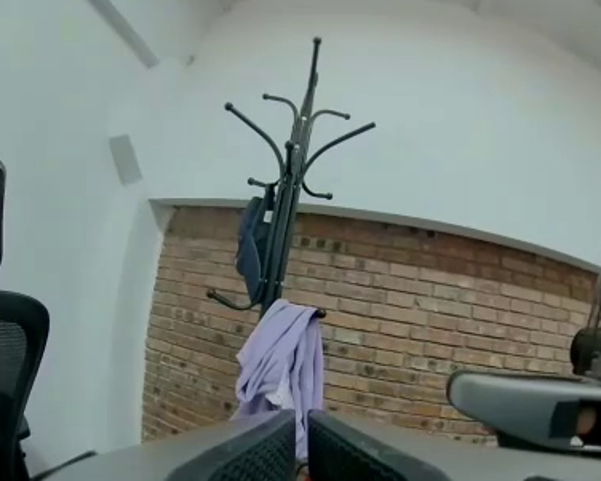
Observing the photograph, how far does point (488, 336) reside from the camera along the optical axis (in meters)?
0.754

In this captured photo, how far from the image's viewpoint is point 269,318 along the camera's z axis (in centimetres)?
45.7

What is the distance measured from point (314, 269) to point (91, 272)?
0.971 m

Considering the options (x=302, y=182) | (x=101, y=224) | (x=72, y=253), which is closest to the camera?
(x=302, y=182)

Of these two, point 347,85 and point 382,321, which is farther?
point 347,85

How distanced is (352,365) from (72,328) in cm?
117.8

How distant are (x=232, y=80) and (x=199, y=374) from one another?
1.413 m

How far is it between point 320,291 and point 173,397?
33.52 inches

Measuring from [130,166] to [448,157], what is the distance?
1.321m

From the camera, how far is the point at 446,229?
83.2cm

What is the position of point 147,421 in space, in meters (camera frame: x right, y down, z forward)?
(-0.787, 0.874, 0.866)

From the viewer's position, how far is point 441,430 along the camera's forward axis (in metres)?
0.668

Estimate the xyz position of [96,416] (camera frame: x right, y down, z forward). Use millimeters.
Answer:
(-941, 742, 696)

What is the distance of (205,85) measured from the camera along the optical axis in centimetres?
115.9

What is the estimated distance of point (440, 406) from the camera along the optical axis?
70.3 cm

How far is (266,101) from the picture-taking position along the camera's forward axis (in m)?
1.044

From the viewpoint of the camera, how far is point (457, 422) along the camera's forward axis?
0.666 metres

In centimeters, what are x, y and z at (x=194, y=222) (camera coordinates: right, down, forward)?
(-50.7, -9.7, 111.9)

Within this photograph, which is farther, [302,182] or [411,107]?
[411,107]

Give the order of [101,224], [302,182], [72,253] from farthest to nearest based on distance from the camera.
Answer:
[101,224], [72,253], [302,182]

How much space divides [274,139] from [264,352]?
832 millimetres

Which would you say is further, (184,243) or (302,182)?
(184,243)

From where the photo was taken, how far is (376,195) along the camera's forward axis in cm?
84.9
